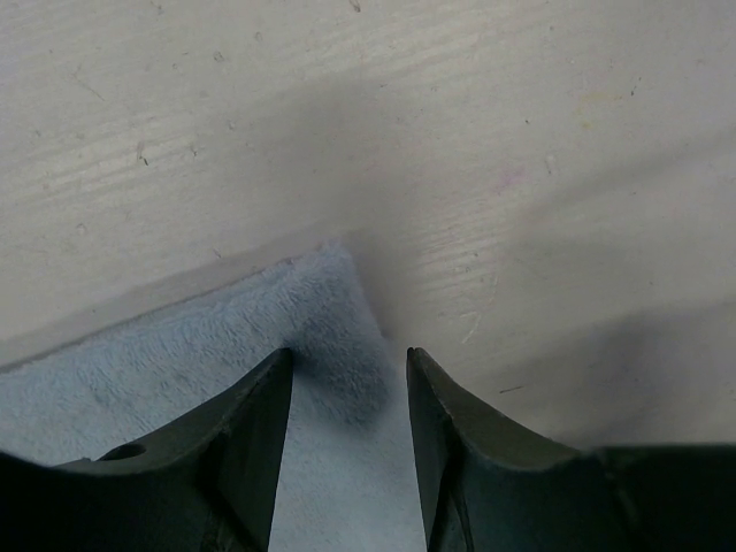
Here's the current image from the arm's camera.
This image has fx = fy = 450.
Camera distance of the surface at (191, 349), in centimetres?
16.0 centimetres
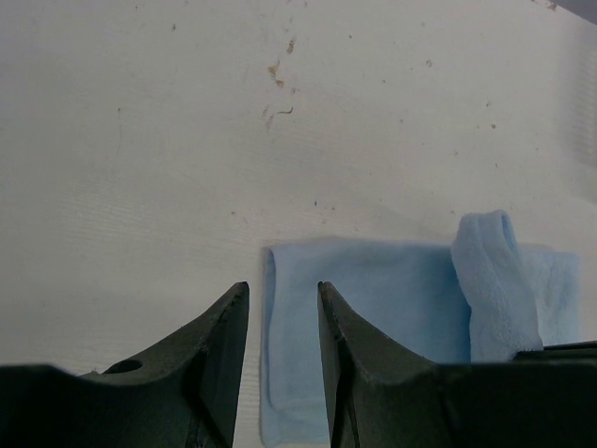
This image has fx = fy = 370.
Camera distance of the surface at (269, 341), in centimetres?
31.7 centimetres
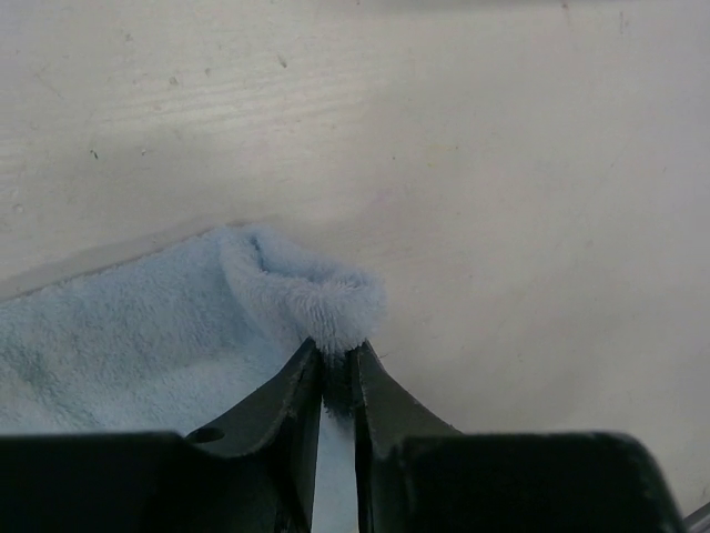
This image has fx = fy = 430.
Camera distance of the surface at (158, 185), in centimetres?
17.1 centimetres
